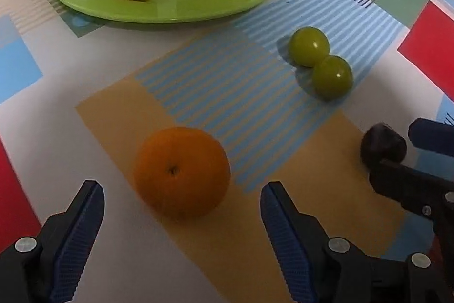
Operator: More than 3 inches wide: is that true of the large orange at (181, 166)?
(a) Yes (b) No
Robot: b
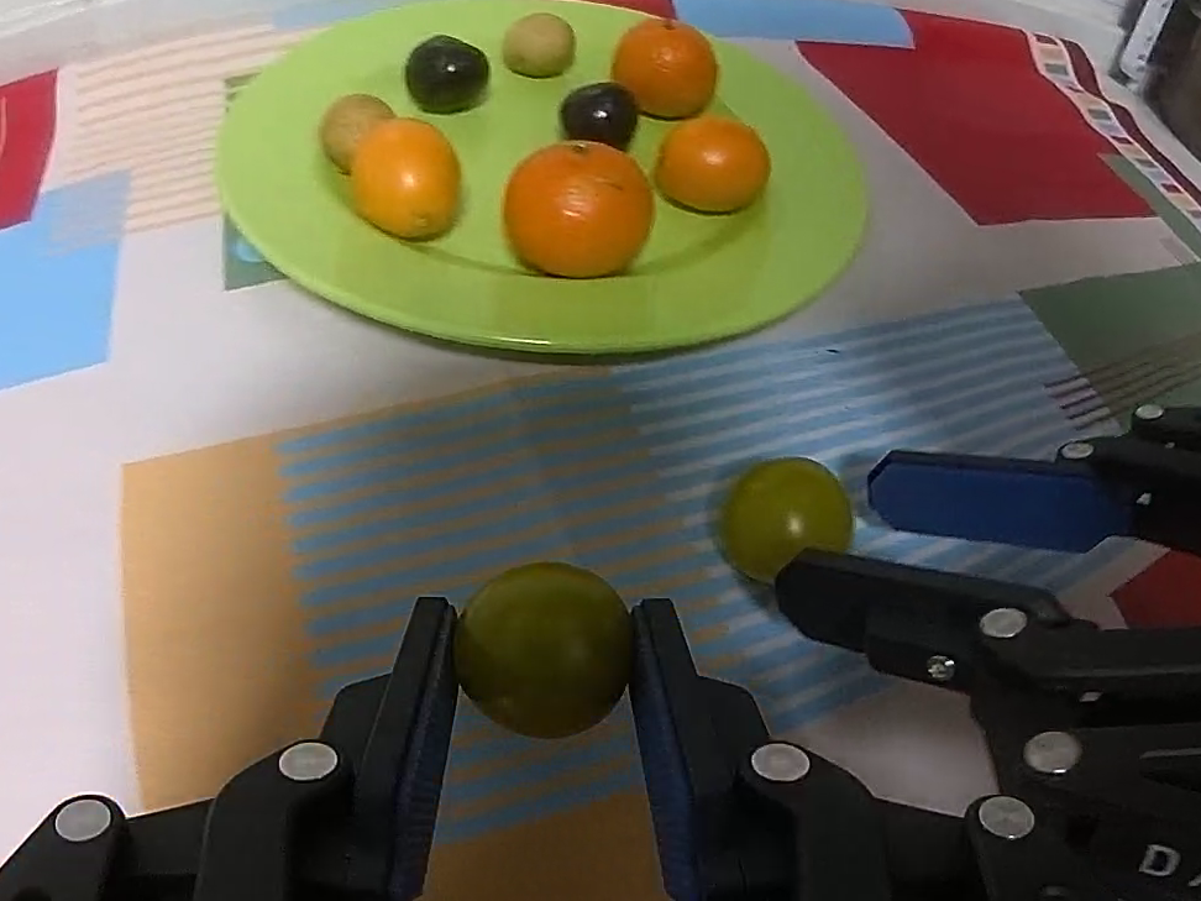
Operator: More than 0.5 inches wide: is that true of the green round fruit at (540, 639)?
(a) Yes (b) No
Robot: a
